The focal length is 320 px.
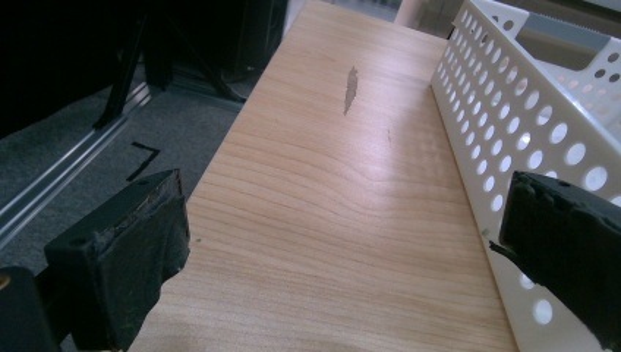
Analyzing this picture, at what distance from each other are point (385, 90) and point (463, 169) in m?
0.113

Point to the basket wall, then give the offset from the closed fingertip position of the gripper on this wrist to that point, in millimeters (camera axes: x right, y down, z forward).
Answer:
(514, 140), offset (96, -26, 50)

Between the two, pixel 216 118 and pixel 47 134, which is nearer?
pixel 47 134

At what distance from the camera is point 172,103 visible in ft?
4.226

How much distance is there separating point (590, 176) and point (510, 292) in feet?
0.202

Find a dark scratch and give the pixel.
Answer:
[349, 88]

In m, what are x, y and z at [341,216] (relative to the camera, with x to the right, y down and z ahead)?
(0.016, 0.021, 0.167)

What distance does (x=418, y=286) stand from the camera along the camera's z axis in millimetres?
147

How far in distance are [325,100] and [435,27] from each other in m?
1.434

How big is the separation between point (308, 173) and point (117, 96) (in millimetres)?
1176

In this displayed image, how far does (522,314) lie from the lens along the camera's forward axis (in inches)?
5.31

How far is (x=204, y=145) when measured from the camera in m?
1.152

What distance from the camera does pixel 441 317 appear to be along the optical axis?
0.138m

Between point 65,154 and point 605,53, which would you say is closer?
point 605,53

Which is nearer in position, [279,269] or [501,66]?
[279,269]

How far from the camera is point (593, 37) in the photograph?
0.286 meters

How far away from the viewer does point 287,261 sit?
141 millimetres

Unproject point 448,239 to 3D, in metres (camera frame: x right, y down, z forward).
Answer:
(0.075, 0.035, 0.173)

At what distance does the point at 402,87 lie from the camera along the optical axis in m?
0.302
